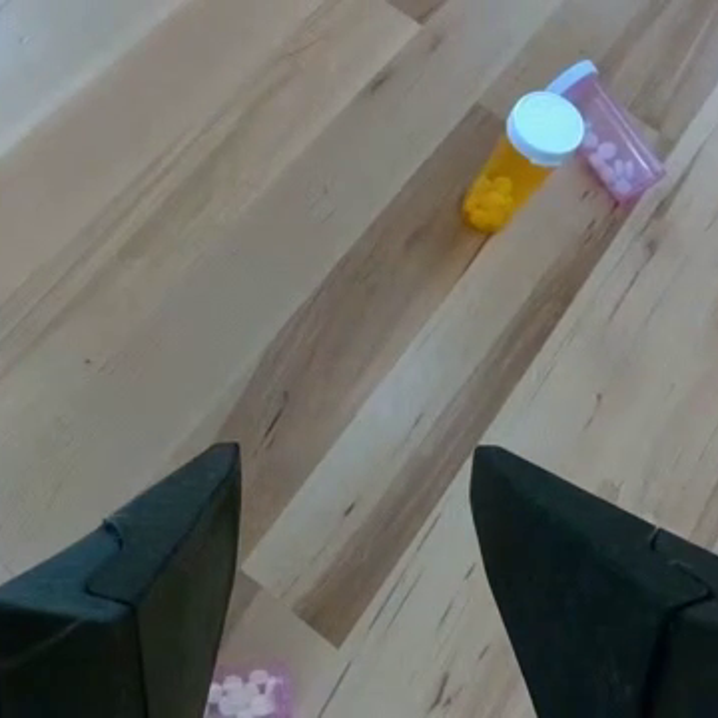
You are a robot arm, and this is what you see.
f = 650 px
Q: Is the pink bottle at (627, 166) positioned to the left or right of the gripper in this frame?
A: right
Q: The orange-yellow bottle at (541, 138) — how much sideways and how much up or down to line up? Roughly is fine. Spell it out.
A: right by seven centimetres, up by five centimetres
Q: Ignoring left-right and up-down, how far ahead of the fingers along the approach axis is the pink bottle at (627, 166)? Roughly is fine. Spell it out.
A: twenty-one centimetres
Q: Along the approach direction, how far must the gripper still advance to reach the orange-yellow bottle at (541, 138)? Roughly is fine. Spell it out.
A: fifteen centimetres
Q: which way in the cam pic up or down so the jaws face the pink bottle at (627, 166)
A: up
